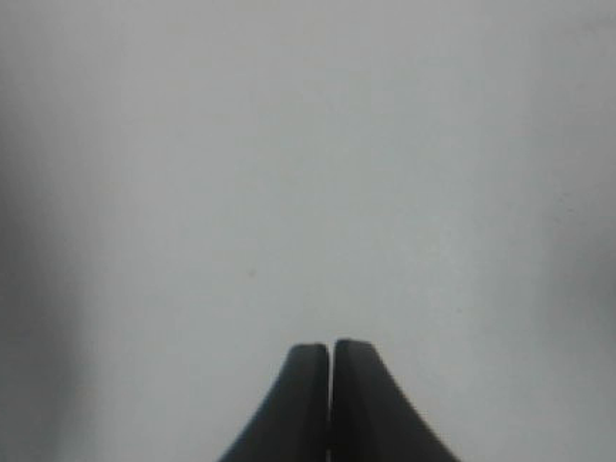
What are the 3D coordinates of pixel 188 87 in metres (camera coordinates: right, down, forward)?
(-0.045, -0.055, 0.269)

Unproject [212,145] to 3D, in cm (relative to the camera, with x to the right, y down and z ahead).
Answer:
(-3.5, -3.2, 26.4)

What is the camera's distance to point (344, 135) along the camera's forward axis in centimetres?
24.0

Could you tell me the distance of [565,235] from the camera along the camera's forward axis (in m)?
0.21

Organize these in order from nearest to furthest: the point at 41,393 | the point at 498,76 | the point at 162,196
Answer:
the point at 498,76 → the point at 162,196 → the point at 41,393

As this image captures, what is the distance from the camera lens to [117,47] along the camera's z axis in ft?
0.94

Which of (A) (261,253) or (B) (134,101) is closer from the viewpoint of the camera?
(A) (261,253)

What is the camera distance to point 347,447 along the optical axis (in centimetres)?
9.3

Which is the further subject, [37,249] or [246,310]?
[37,249]

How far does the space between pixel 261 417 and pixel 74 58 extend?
24.2 cm

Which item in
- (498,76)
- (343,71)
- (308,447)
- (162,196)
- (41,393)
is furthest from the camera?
(41,393)

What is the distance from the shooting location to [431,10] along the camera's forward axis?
22.6cm

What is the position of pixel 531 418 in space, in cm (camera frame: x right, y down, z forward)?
(6.7, 5.6, 21.4)

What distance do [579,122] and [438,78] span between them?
0.05 meters

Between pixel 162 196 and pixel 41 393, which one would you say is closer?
pixel 162 196

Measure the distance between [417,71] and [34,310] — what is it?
0.618 feet

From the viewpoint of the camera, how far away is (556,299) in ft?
0.69

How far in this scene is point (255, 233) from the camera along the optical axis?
0.26 metres

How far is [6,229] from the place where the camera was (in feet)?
1.02

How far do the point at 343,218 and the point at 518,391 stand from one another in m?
0.08

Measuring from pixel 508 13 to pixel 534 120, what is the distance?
1.34 inches

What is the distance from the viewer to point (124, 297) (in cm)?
28.3

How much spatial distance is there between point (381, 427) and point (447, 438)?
0.484ft
